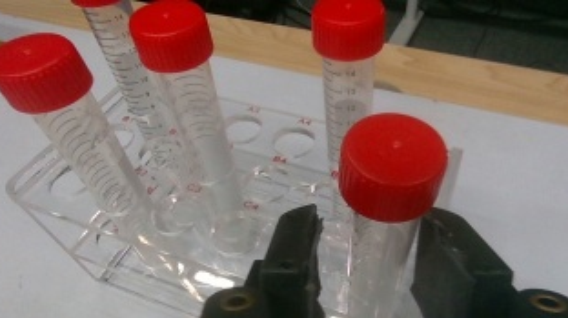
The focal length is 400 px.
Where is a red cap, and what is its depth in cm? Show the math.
Location: (39, 73)
Edge pixels: (4, 93), (76, 50)
Span in pixels = √((76 − 4)² + (93 − 50)²) = 84 px
True span ≈ 2.0 cm
Depth = focal length × true span / span in pixels = 400 × 2.0 / 84 = 9.5 cm
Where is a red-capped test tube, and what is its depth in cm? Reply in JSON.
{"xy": [395, 149], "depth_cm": 6.1}
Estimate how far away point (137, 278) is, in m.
0.202
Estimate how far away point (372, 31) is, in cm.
10.8
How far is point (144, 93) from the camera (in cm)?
16.6
